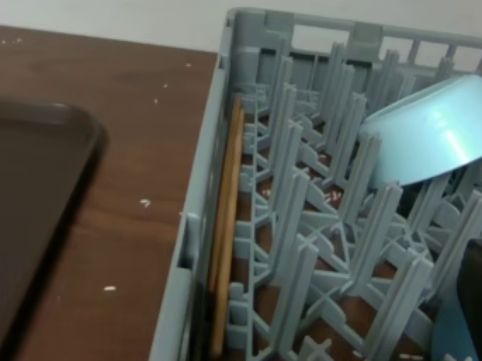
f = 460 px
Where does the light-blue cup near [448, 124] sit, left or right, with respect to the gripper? right
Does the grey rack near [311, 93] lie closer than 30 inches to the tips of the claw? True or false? true
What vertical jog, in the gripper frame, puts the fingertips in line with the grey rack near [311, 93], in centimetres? 11.7 centimetres down
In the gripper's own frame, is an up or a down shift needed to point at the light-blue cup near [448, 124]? down
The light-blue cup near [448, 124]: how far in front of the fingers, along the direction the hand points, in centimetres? ~19.8 centimetres
